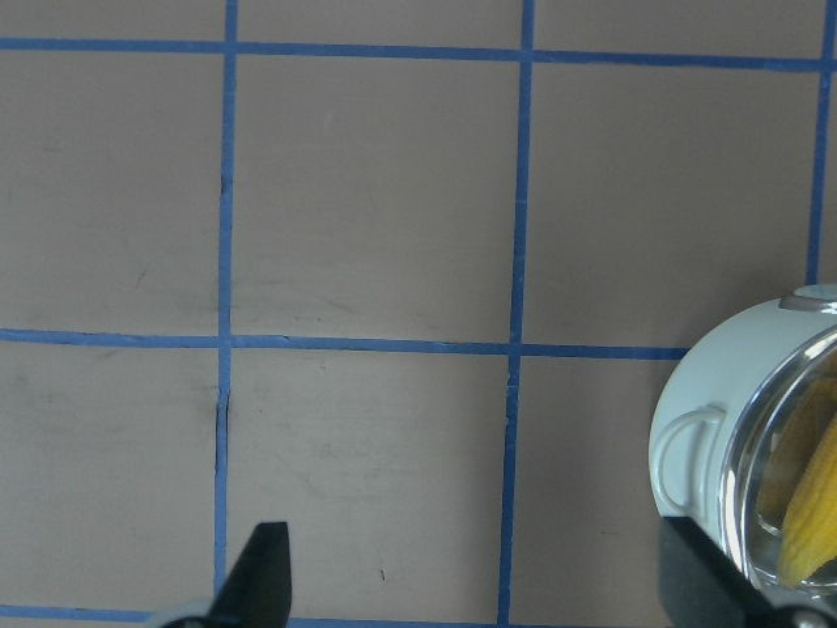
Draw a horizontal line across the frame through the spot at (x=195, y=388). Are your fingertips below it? Yes.
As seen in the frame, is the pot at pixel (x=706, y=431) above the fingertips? Yes.
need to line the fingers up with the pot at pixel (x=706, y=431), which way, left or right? Right.
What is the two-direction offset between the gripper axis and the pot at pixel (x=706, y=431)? 0.171 m right / 0.040 m down.
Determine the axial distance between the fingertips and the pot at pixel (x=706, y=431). 0.225 m.
